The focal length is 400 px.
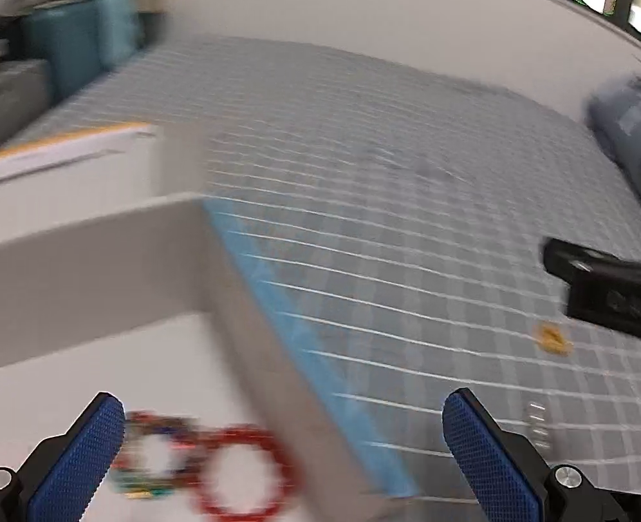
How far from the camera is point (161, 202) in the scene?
0.26 meters

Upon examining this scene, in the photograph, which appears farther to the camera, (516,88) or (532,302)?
(516,88)

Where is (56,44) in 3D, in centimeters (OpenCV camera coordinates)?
(-61.1, -53.8, 68.8)

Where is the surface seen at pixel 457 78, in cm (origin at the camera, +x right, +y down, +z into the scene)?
(42.9, -56.2, 107.6)

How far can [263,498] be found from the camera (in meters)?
0.23

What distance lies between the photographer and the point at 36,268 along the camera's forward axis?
0.23m

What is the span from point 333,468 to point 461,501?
0.14 m

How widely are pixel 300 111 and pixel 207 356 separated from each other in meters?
0.63

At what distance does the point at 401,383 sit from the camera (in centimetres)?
31.5

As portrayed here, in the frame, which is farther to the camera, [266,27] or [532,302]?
[266,27]

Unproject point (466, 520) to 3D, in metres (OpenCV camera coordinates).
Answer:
(0.112, 0.185, 0.230)

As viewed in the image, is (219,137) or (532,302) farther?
(219,137)

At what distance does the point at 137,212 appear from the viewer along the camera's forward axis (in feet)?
0.81

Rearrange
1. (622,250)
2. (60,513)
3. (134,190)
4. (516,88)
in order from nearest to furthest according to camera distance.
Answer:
1. (60,513)
2. (134,190)
3. (622,250)
4. (516,88)

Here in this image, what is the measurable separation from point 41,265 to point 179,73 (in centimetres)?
82.7

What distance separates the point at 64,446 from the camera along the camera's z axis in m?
0.07

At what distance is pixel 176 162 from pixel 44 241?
0.948ft

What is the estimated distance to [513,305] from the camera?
421 millimetres

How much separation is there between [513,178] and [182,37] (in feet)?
3.50

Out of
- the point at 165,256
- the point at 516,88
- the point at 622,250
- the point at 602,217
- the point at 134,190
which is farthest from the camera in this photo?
the point at 516,88

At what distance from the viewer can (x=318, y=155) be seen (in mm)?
650

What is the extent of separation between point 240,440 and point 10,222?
37.4 cm

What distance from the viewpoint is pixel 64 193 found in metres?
0.40
